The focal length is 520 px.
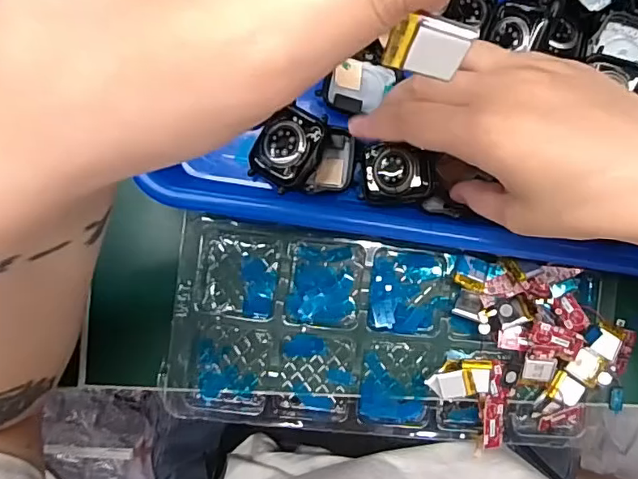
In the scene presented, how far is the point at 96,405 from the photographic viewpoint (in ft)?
2.823

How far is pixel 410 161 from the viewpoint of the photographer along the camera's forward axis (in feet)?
0.920

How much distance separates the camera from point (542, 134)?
20.1 centimetres

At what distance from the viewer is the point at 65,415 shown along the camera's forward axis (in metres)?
0.857

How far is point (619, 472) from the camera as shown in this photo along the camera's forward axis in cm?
70.2

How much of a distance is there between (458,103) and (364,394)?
0.179 m

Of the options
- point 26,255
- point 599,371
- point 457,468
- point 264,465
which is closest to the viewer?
point 26,255

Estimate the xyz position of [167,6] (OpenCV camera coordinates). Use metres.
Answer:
(-0.026, -0.041, 0.102)

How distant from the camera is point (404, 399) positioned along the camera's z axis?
30.9 centimetres

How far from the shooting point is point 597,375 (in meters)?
0.285

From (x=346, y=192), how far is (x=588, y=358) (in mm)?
176

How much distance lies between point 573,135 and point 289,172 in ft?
0.483

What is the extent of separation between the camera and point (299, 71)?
10.8 centimetres

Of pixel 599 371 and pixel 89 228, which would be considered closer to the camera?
pixel 89 228

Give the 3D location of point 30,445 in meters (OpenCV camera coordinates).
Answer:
(-0.135, 0.100, 0.267)

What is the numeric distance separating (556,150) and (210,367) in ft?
0.754

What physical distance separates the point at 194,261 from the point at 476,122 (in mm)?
184

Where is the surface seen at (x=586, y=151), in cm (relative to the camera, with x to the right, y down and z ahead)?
(10.6, -3.5, 19.4)

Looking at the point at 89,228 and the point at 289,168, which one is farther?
the point at 289,168

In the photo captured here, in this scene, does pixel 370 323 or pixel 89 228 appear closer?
pixel 89 228

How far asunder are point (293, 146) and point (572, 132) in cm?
14.5

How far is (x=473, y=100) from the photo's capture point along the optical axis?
21.6cm

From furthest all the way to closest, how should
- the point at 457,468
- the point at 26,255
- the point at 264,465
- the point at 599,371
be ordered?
the point at 264,465 > the point at 457,468 > the point at 599,371 > the point at 26,255
